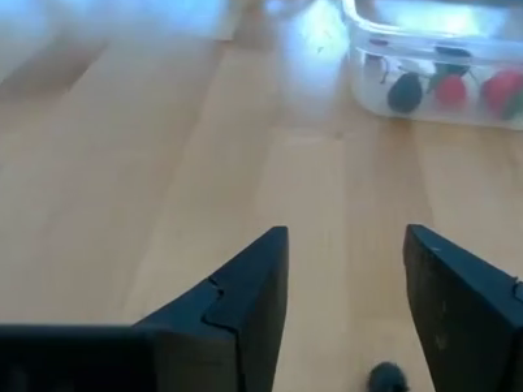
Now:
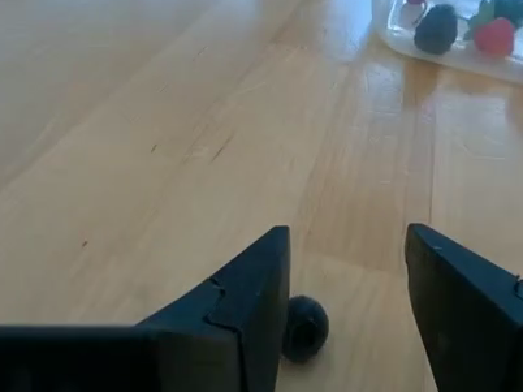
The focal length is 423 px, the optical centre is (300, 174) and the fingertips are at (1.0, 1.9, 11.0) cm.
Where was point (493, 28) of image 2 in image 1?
[450, 87]
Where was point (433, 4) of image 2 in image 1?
[400, 74]
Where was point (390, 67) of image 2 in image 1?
[372, 127]
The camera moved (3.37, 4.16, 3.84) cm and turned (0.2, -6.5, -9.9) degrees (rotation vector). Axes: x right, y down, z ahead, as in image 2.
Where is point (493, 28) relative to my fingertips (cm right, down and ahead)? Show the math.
Same point in image 1: (450, 87)
Lens distortion: small
Without the rotation = (450, 87) rotated by (-0.2, 6.5, 9.9) degrees = (520, 117)
Disparity in y = 117 − 28 = 89 px
Pixels from centre = 117 − 174 = -57 px
Depth = (focal length × move down − pixels from centre × move ahead) ÷ disparity = (423 × 4.16 − (-57) × 3.84) ÷ 89 = (1759.68 − (-218.88)) ÷ 89 = 1978.56 ÷ 89 = 22.2 cm
Right of the camera ≈ 10.2 cm
Down from the camera ≈ -7.8 cm
Offset = (right, down, depth) − fingertips = (10.2, -7.8, 22.2) − (1.0, 1.9, 11.0) = (9.2, -9.7, 11.2) cm
If I closed now, would that point be between the fingertips? no
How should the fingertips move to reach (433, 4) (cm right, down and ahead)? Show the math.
Same point in image 1: (400, 74)
Lens distortion: small
Without the rotation = (400, 74) rotated by (-0.2, 6.5, 9.9) degrees = (468, 96)
Disparity in y = 96 − 4 = 92 px
Pixels from centre = 96 − 174 = -78 px
Depth = (focal length × move down − pixels from centre × move ahead) ÷ disparity = (423 × 4.16 − (-78) × 3.84) ÷ 92 = (1759.68 − (-299.52)) ÷ 92 = 2059.2 ÷ 92 = 22.4 cm
Right of the camera = (x − centre x) × depth ÷ focal length = (433 − 300) × 22.4 ÷ 423 = 7.0 cm
Down from the camera = (y − centre y) × depth ÷ focal length = (4 − 174) × 22.4 ÷ 423 = -9.0 cm
Offset = (right, down, depth) − fingertips = (7.0, -9.0, 22.4) − (1.0, 1.9, 11.0) = (6.0, -10.9, 11.4) cm
If I closed now, would that point be between the fingertips? no
